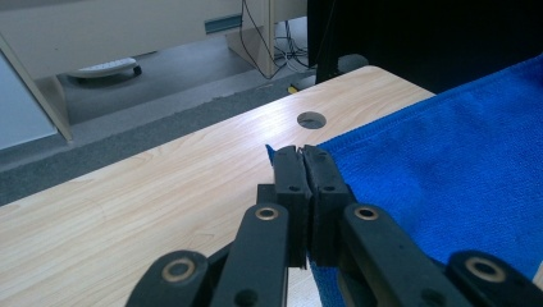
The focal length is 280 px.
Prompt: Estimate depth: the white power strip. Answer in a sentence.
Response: The white power strip sits about 64.8 inches away.

